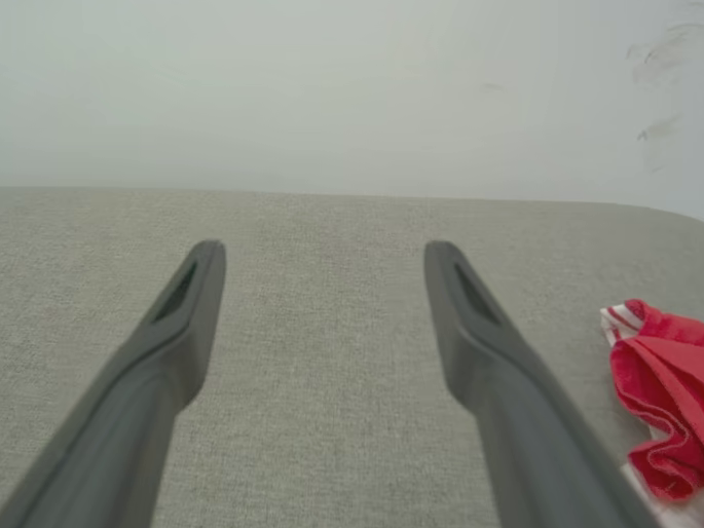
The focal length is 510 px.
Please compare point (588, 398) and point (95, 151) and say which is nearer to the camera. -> Point (588, 398).
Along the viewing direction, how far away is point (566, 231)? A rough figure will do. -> 18 inches.
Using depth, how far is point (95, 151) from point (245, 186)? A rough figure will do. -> 8 inches.
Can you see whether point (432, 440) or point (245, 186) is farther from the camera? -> Point (245, 186).
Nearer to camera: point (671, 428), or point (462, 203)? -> Point (671, 428).
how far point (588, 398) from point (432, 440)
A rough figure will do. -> 4 inches.
